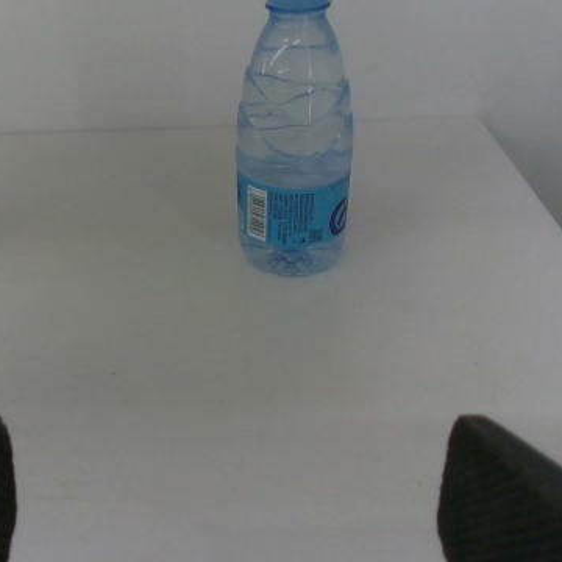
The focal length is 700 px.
Estimate the straight-line distance from the gripper tips to the bottle seen at 295,119. Answer: 0.275 m
